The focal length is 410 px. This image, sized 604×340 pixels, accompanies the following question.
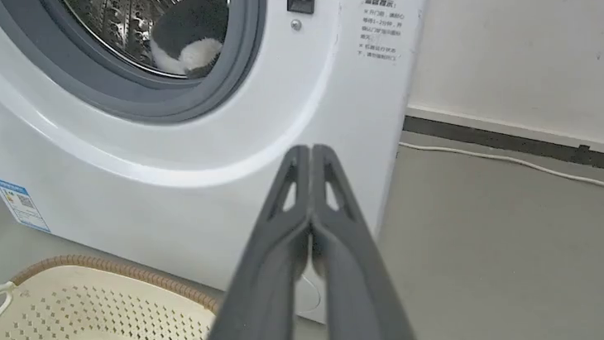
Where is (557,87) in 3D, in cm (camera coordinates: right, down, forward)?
(51.2, -16.6, 79.4)

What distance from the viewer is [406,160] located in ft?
2.941

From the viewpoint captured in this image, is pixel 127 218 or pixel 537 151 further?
pixel 537 151

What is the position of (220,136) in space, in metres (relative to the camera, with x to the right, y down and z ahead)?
(-0.089, -0.037, 0.442)

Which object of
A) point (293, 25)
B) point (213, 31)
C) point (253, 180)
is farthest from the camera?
point (213, 31)

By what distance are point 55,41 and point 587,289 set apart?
2.834 feet

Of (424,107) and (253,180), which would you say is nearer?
(253,180)

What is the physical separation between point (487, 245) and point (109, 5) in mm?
734

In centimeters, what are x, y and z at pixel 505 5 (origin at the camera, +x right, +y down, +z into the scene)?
(38.2, -30.9, 73.1)

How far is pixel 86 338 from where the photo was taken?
0.585 meters

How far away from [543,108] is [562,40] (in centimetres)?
14.9

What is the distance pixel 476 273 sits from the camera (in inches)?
27.34

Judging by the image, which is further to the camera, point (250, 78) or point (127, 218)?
point (127, 218)

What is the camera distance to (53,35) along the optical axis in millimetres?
470

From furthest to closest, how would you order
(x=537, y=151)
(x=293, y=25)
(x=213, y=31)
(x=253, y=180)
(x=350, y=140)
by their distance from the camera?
(x=537, y=151)
(x=213, y=31)
(x=253, y=180)
(x=350, y=140)
(x=293, y=25)

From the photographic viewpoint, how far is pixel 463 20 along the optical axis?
773 millimetres

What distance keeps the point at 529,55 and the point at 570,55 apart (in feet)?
0.230

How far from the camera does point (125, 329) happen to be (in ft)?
1.900

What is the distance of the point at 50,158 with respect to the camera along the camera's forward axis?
1.779 feet

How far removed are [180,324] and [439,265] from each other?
1.402ft

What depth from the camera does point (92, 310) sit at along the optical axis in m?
0.569

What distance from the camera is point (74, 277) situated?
52.9cm

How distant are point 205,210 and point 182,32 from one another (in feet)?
0.848
